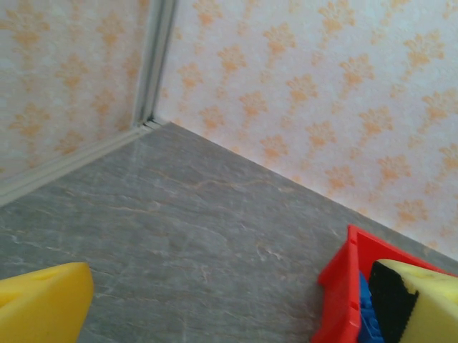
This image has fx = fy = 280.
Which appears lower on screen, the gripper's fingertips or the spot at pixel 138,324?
The spot at pixel 138,324
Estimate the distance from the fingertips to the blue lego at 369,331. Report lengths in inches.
About 10.8 inches
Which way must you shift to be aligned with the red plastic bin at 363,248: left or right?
Right
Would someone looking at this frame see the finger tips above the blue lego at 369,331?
Yes
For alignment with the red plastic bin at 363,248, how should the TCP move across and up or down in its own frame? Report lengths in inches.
6.3 inches right, then 6.1 inches down
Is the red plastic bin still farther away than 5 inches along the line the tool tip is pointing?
Yes
